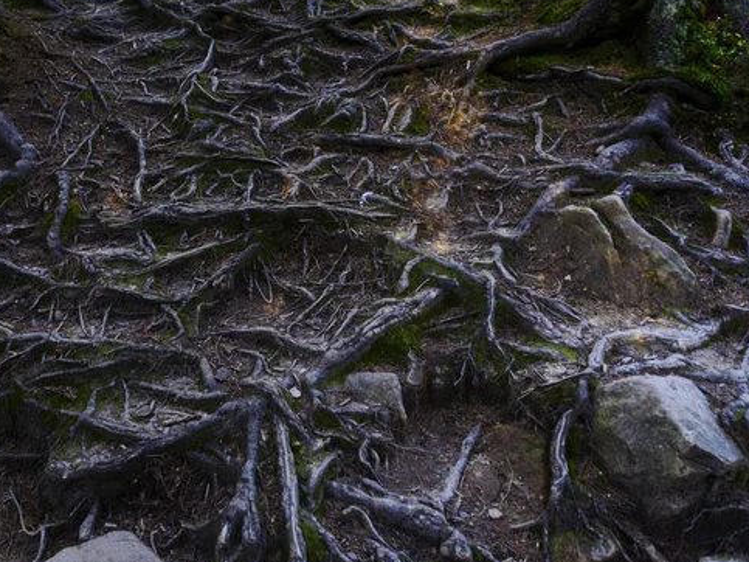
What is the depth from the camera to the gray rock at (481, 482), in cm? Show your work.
Opposite edges: (470, 464), (498, 496)
Real size parallel to the image plane: about 24.4 cm
Size in pixels = sqrt((498 - 470)^2 + (496 - 464)^2) = 43 px
Focal length: about 620 px
Depth = focal length * real size / size in pixels = 620 * 24.4 / 43 = 351.8 cm
